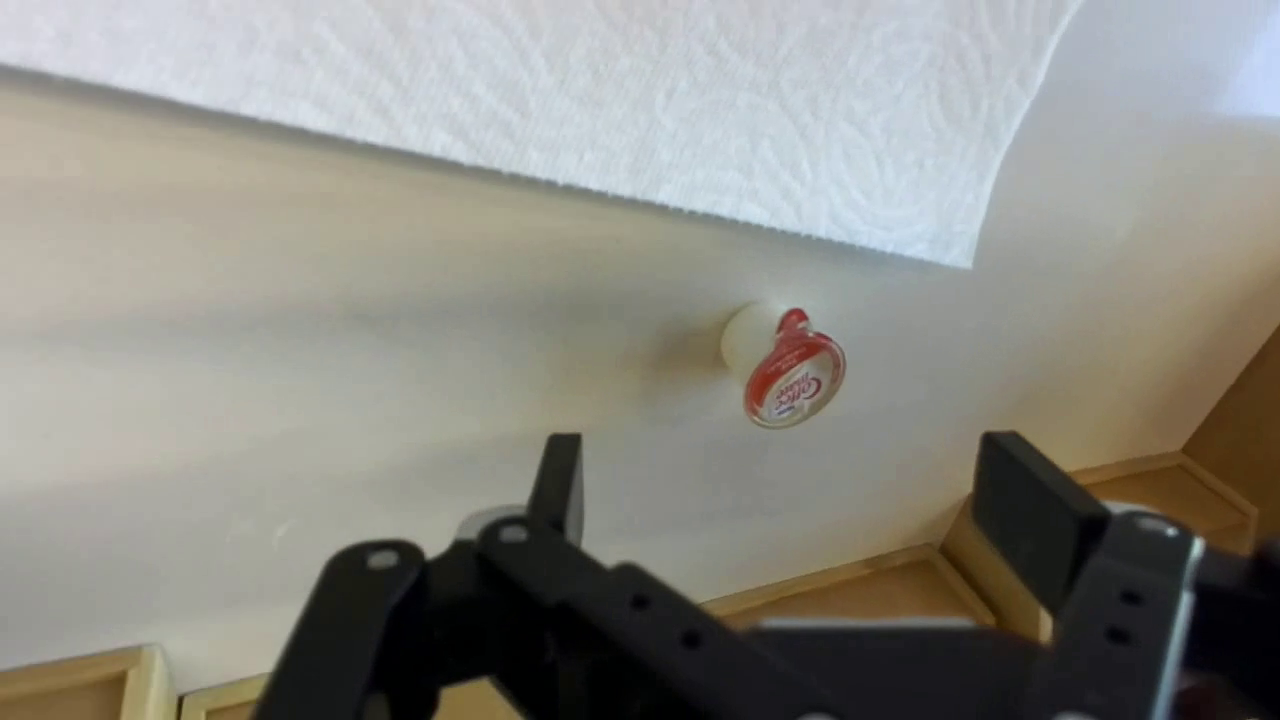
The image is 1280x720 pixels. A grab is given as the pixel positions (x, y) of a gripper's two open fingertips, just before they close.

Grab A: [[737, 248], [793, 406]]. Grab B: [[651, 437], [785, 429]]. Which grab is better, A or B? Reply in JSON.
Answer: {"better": "A", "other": "misses"}

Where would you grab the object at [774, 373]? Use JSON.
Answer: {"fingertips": [[715, 427], [836, 245]]}

